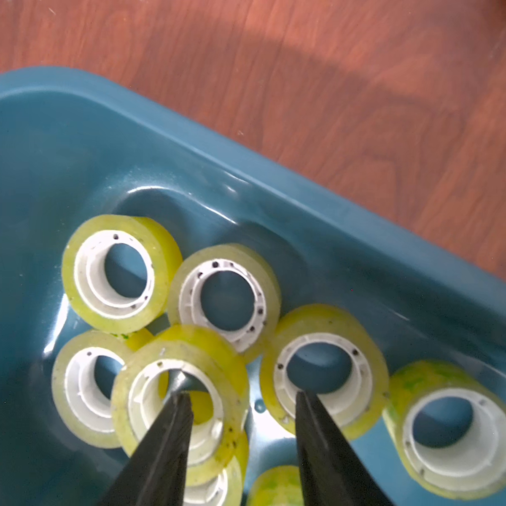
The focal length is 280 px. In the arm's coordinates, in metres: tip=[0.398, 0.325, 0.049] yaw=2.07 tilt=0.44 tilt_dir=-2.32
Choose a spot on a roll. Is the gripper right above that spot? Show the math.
Roll: pixel (200, 340)
Going straight down, the gripper lands at: (254, 396)
Gap right in the image ≈ -0.019 m
Gap up in the image ≈ 0.021 m
Image right, in the arm's axes = (cos(yaw), sin(yaw)) = (cos(2.07), sin(2.07)) = (-0.479, 0.878)
Image up, in the arm's axes = (-sin(yaw), cos(yaw)) = (-0.878, -0.479)
Move = gap right × image right + gap up × image up = -0.019 × (-0.479, 0.878) + 0.021 × (-0.878, -0.479) = (-0.009, -0.027) m
Goal = tip + move = (0.398, 0.325) + (-0.009, -0.027) = (0.389, 0.298) m
Distance to move = √((-0.009)² + (-0.027)²) = 0.028 m
Lined up (within 0.02 m)? 0.028 ≥ 0.02, so no
